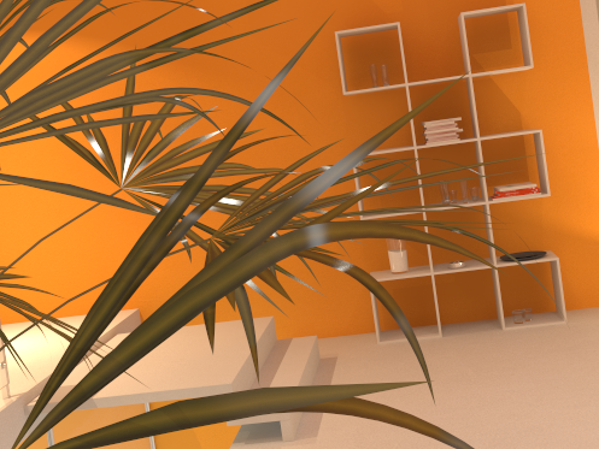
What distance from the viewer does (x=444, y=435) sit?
1026 mm

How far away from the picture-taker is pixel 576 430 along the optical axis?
4.62 m

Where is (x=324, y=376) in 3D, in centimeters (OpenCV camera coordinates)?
(14, 87, 619)

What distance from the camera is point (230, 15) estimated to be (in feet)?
4.80

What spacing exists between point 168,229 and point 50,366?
478 centimetres

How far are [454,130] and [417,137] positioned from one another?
16.7 inches

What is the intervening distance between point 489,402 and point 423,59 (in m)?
2.66

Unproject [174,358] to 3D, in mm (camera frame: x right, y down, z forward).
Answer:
(-674, 717, 5765)

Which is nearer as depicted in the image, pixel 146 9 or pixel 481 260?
pixel 481 260

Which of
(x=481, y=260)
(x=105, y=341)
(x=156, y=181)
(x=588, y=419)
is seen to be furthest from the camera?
(x=105, y=341)

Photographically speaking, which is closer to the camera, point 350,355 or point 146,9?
point 350,355

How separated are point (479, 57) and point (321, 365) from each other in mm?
2265

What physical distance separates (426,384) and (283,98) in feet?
7.70

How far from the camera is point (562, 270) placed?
7.09 m

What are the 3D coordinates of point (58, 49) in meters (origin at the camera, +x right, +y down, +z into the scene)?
(-1.66, -1.20, 7.25)

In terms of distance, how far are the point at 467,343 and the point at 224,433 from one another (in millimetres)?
1902

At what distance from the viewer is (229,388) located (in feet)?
16.4

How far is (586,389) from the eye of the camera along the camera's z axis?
5215mm

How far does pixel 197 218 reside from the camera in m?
1.24

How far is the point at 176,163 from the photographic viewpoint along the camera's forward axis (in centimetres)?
286

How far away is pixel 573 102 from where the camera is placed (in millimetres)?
6968

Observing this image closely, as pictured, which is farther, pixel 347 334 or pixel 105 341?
pixel 347 334

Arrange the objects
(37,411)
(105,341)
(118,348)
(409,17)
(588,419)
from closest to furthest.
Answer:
1. (118,348)
2. (37,411)
3. (588,419)
4. (105,341)
5. (409,17)
